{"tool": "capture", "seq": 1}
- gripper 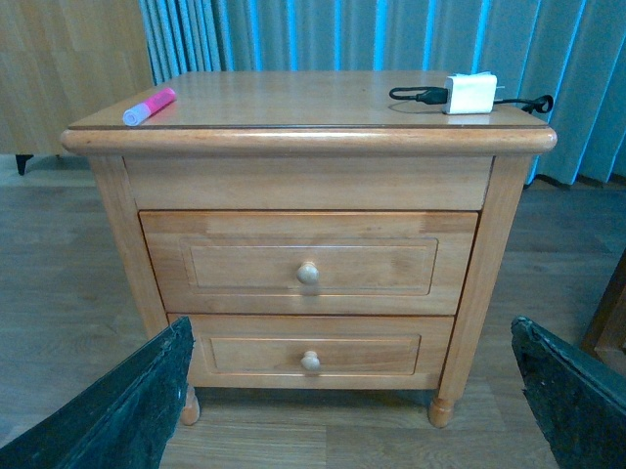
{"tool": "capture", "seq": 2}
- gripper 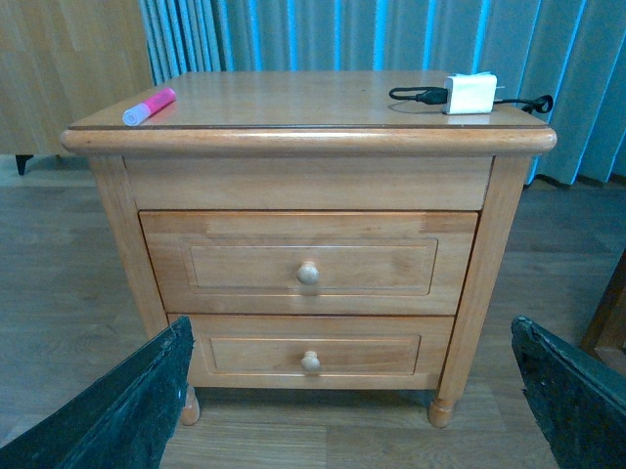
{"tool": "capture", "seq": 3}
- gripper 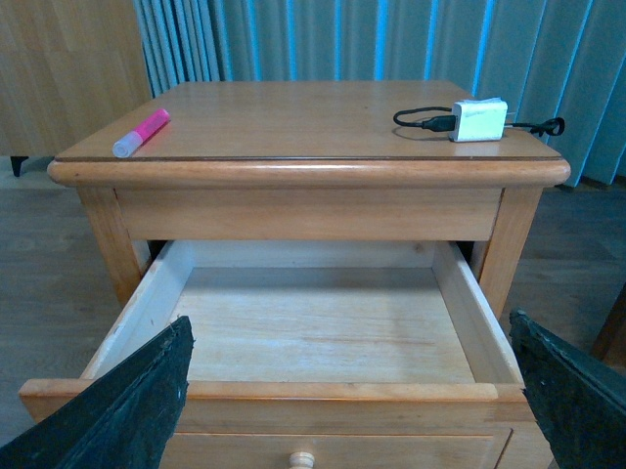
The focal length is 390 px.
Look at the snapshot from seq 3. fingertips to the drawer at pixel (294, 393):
17.6 cm
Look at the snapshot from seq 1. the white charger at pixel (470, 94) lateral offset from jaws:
right: 15.5 cm
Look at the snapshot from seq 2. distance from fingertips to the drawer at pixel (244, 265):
37.2 cm
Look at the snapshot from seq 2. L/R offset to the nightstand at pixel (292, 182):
left: 3.1 cm
